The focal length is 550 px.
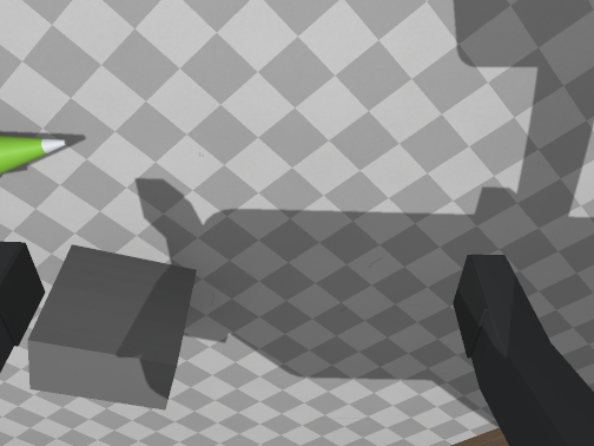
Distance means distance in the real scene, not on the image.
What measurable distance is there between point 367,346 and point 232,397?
0.063 m

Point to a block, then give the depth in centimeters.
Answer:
[111,328], 15.2 centimeters

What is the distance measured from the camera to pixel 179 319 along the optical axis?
0.161 m

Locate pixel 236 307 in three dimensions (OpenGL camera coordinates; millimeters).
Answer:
(-21, -29, -188)

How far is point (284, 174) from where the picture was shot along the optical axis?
150 mm

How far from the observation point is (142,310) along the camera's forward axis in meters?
0.159

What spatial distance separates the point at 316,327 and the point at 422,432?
0.292 feet

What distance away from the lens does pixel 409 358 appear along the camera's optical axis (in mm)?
207

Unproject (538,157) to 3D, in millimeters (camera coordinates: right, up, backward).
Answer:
(64, 17, -145)

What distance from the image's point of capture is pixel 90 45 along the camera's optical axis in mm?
126

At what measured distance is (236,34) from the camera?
124 mm

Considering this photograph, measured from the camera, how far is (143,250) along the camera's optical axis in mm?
171

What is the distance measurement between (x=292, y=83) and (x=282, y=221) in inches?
1.76

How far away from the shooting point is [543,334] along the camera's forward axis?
0.093 m

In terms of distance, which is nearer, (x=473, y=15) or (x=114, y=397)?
(x=473, y=15)

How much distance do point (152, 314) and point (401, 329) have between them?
0.287 feet

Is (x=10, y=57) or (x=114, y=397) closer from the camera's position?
(x=10, y=57)
